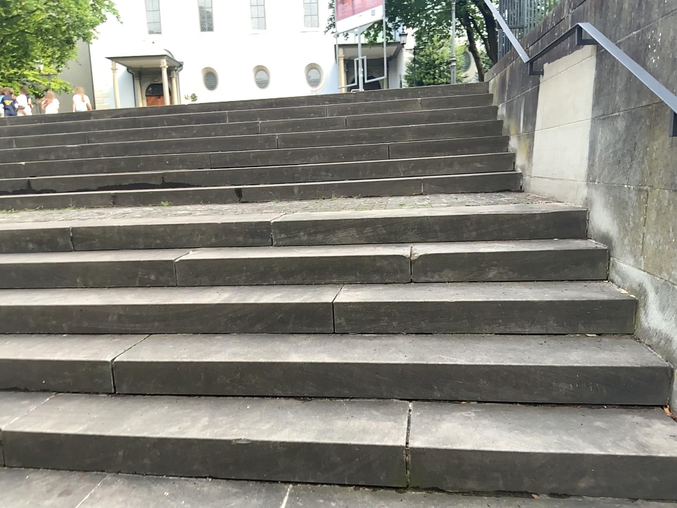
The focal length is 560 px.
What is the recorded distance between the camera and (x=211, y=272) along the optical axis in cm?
296

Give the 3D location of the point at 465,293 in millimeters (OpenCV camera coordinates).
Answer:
(596, 177, 2533)

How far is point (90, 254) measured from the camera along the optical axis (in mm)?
3242

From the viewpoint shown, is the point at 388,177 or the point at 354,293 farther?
the point at 388,177

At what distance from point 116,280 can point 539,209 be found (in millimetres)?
2230

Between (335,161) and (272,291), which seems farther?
(335,161)

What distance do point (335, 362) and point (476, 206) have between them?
140 centimetres

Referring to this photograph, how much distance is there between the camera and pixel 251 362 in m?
2.17

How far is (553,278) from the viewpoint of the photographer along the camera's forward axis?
8.44 feet

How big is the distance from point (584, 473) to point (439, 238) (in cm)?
142

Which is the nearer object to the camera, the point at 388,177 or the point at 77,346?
the point at 77,346

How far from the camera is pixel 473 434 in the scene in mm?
1824

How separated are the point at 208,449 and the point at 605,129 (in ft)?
7.07

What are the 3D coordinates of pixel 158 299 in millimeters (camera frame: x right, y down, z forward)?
(-854, 219, 2768)

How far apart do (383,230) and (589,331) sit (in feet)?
3.85

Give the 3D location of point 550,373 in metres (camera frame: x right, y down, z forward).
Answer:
(0.76, 0.42, 1.98)

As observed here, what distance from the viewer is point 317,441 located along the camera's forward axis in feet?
6.00

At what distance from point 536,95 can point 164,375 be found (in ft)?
9.88

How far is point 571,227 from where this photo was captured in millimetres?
2740

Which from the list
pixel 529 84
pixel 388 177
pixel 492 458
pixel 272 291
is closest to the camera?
pixel 492 458

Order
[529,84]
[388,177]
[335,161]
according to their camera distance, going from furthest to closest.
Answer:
[335,161] > [388,177] > [529,84]

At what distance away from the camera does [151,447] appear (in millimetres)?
1934

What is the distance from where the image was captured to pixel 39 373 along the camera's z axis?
7.76 feet
